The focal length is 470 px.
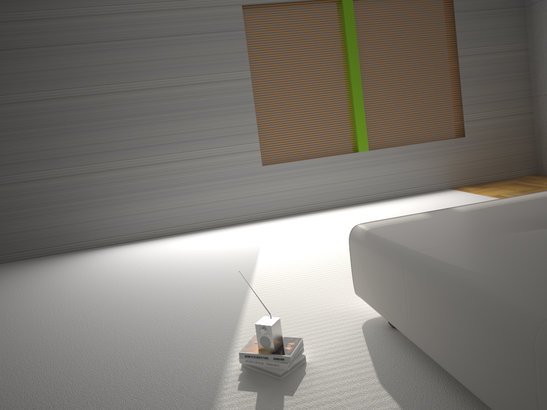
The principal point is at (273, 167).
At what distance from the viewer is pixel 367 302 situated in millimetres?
2607

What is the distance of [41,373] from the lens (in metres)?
2.50

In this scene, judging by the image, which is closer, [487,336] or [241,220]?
[487,336]

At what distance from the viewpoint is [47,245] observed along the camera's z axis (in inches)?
209

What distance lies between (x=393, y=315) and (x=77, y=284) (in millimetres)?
2897

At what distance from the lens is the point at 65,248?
5360mm

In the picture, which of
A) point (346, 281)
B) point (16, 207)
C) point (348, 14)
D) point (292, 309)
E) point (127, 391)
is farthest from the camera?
point (348, 14)

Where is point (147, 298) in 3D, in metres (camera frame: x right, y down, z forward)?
(-0.93, 0.97, 3.49)

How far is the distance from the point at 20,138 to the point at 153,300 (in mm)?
2903

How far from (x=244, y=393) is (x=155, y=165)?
3791 mm

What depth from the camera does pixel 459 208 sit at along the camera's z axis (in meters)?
2.83

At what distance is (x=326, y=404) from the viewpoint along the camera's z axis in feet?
6.32

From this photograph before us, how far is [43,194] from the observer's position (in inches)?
208

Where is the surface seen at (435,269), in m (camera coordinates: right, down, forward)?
(0.65, 0.41, 1.90)

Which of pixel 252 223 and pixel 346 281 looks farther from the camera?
pixel 252 223

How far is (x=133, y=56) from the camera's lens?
538 cm

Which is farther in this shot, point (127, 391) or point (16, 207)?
point (16, 207)

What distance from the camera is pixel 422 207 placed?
539cm

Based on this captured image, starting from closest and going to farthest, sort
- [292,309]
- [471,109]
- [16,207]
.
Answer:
1. [292,309]
2. [16,207]
3. [471,109]

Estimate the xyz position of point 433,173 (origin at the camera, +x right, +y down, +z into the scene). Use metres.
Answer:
(2.13, 0.08, 6.28)

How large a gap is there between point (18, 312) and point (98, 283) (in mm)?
643

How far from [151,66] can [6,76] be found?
1.54 metres

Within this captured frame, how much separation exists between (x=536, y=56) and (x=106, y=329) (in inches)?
245
